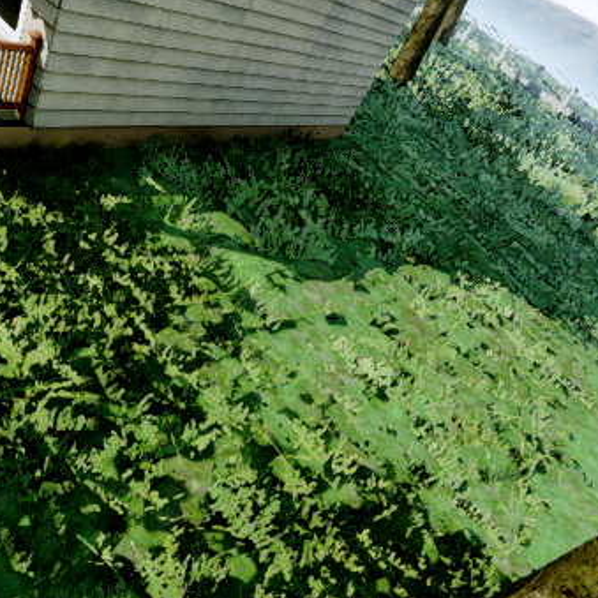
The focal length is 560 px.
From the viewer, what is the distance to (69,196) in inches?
276

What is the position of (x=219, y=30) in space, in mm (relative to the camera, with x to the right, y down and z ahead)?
(-1134, -3929, 8254)

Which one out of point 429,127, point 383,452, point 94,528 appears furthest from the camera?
point 429,127

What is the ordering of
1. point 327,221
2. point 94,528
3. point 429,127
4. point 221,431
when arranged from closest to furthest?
point 94,528, point 221,431, point 327,221, point 429,127

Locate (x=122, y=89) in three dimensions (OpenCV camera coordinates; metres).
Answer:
(-2.36, -2.85, 7.74)

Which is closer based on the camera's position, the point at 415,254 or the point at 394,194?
the point at 415,254

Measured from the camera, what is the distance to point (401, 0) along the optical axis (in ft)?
37.0

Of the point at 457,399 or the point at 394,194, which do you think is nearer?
the point at 457,399

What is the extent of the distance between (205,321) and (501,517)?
410 centimetres

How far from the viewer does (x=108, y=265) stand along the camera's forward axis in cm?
636

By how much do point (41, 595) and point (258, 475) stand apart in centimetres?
201

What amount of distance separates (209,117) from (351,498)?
6641mm

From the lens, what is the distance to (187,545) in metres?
4.56

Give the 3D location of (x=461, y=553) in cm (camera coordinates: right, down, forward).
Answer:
(169, 261, 579)

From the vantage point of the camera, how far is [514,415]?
26.8 feet

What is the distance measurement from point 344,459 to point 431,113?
17193 mm

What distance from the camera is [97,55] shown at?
7.08 meters

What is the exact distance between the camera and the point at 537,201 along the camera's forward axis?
1818cm

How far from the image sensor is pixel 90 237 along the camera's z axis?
670cm

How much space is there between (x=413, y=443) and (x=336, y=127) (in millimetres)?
8663

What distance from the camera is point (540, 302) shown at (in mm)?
11983

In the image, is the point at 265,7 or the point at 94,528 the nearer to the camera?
the point at 94,528

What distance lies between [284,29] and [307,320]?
5.07 metres
